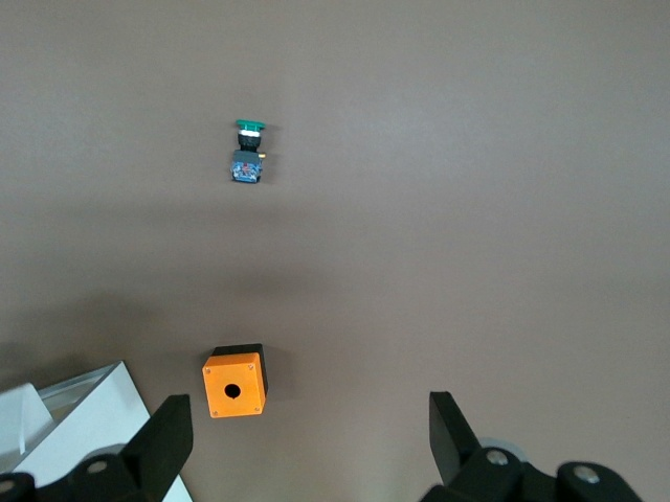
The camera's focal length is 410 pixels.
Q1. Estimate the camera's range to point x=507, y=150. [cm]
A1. about 55.2 cm

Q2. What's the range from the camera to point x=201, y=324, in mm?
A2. about 598 mm

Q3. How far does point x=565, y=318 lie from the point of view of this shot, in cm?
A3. about 60.5 cm

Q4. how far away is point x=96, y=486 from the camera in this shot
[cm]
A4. about 9.6 cm

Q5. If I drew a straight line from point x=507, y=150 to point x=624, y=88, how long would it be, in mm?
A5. about 172 mm

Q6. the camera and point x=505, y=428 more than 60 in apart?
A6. no

